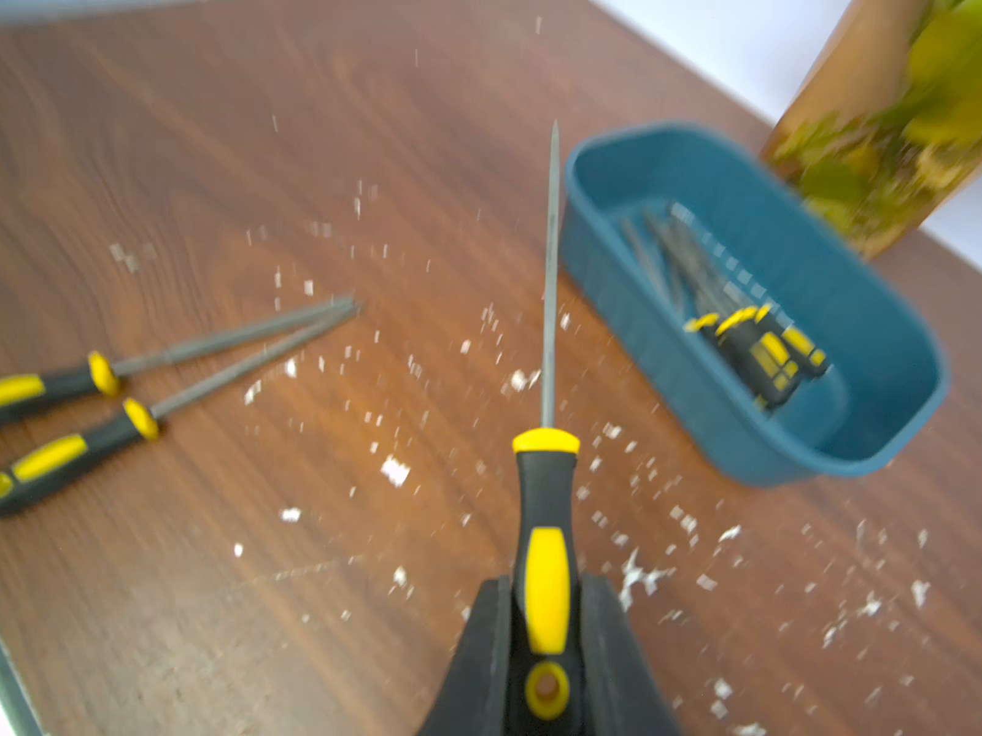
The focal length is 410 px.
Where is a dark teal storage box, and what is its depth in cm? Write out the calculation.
Pixel: (850, 417)
Opposite edges: (654, 386), (814, 219)
Apparent span = √((814 - 654)² + (386 - 219)²) = 231 px
Physical span ≈ 16.4 cm
Depth = focal length · physical span / apparent span = 410 · 16.4 / 231 = 29.1 cm
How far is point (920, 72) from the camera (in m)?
0.280
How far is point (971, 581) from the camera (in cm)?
26.5
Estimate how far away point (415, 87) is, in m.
0.440
